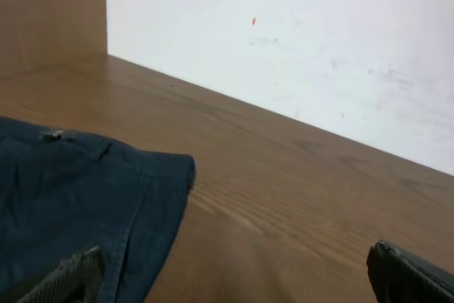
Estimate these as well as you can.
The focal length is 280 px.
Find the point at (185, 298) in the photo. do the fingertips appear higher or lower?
In the photo, the fingertips appear higher than the point at (185, 298).
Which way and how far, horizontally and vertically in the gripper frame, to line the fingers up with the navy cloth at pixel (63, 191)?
Shift 18.2cm to the left and 9.1cm down.
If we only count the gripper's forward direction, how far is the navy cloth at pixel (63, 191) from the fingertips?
That'd be 17.8cm.
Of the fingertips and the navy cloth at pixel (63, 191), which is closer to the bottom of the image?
The fingertips are nearer the bottom of the image than the navy cloth at pixel (63, 191).
